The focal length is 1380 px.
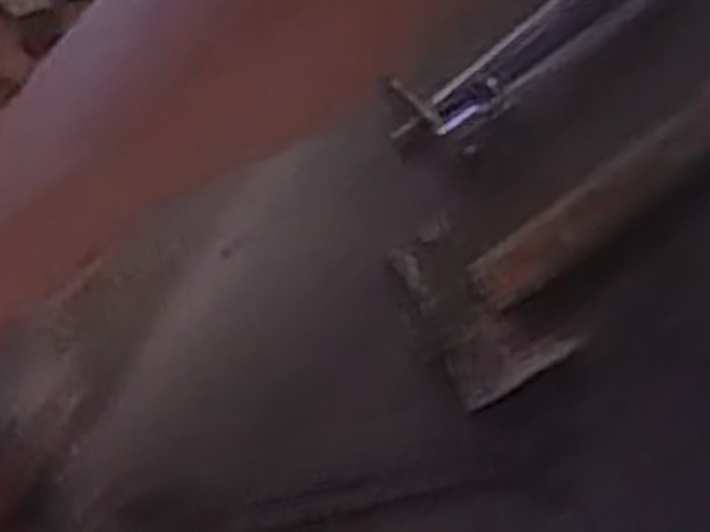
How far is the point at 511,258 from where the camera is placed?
67.6 cm

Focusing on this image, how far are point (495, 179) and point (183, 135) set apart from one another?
0.849 ft

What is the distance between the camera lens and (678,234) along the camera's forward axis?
2.242ft

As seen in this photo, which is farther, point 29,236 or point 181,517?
point 181,517

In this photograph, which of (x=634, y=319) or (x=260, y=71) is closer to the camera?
(x=260, y=71)

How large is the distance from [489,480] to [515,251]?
0.112 metres

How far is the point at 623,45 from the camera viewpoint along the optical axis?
2.314 feet

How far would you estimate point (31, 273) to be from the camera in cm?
47.0

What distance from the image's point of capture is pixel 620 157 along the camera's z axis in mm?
689

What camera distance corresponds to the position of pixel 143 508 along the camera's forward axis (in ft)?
2.221

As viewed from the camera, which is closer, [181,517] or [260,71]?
[260,71]

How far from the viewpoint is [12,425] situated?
680 mm

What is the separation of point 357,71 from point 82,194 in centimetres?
10.2

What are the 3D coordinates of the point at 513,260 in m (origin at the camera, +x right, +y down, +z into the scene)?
(0.078, -0.003, 0.676)

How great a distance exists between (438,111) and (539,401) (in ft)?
0.505

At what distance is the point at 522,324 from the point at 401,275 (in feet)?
0.210

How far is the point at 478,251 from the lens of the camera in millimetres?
675

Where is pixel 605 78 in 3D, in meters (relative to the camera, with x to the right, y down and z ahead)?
(0.128, -0.096, 0.699)

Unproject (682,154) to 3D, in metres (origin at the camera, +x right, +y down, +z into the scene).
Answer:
(0.165, -0.056, 0.690)

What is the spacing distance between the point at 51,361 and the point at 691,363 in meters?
0.315

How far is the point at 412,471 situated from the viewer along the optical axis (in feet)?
2.197
